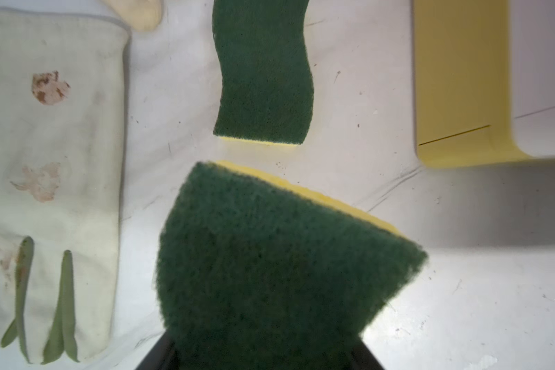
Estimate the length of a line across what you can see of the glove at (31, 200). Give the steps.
Real size ≈ 26.3 cm
Edge pixels: (18, 351), (48, 13)
Apparent size = √((48 - 18)² + (351 - 13)²) = 339 px
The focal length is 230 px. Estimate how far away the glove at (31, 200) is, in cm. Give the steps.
Distance = focal length · real size / apparent size = 230 · 26.3 / 339 = 17.8 cm
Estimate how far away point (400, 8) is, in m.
0.190
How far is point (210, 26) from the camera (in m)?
0.193
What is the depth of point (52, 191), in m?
0.188
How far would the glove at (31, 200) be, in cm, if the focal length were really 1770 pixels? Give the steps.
Distance = focal length · real size / apparent size = 1770 · 26.3 / 339 = 137.3 cm
